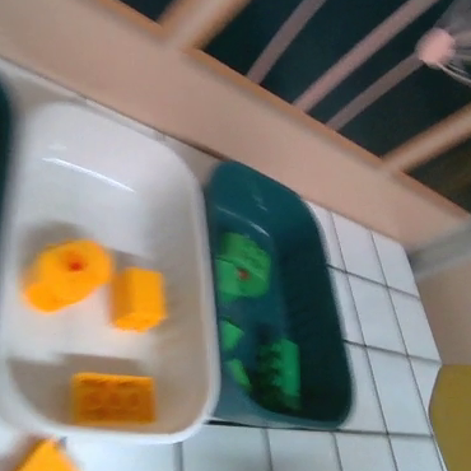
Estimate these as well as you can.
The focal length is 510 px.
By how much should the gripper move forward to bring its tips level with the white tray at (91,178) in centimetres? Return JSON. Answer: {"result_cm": 34.7}
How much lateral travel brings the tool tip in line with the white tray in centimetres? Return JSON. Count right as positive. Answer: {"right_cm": -8.0}
